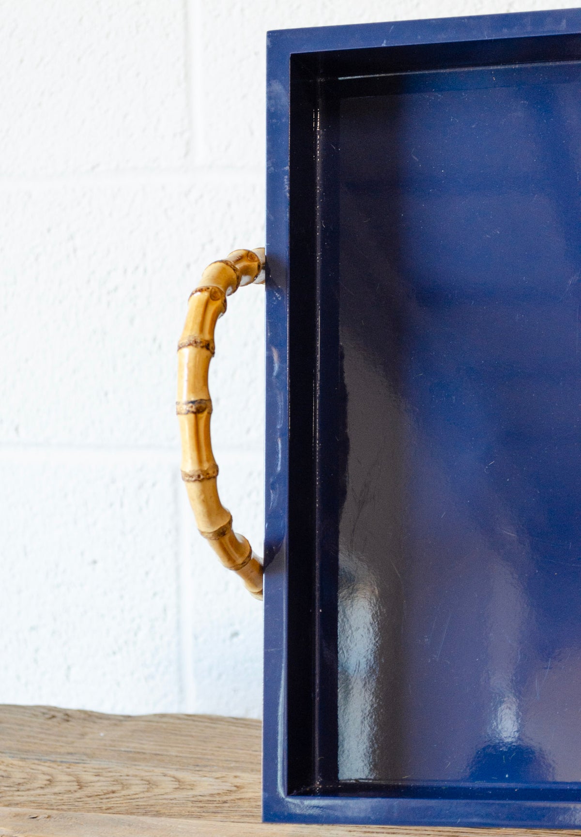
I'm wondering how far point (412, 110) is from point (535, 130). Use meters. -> Roughly 0.057 m.
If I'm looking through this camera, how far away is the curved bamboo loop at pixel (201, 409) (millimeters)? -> The curved bamboo loop at pixel (201, 409) sits about 462 mm away.
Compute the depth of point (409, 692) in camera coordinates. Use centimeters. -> 51.4 cm, roughly.
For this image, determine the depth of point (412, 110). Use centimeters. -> It's 52.6 cm away.
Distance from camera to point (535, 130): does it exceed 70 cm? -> No
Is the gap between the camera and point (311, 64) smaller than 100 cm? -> Yes
